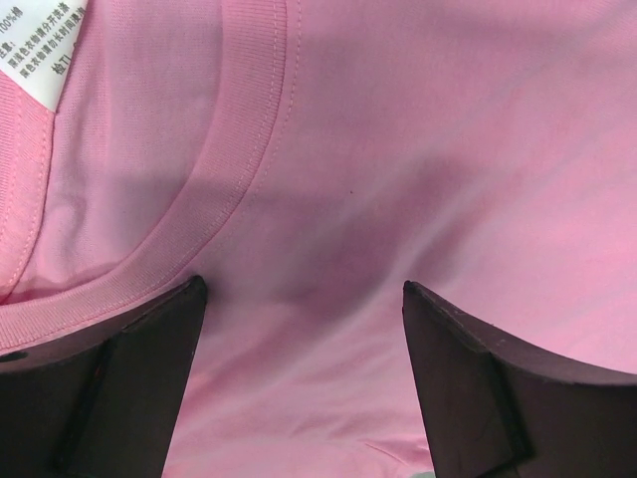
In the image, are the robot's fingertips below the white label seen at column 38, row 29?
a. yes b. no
a. yes
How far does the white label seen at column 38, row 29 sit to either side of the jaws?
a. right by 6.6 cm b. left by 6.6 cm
b. left by 6.6 cm
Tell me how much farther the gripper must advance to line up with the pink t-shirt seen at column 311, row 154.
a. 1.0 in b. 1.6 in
a. 1.0 in
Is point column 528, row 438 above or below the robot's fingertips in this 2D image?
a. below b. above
a. below
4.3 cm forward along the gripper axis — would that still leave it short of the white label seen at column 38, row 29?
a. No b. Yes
a. No
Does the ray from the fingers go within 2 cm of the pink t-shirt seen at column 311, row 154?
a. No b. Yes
a. No
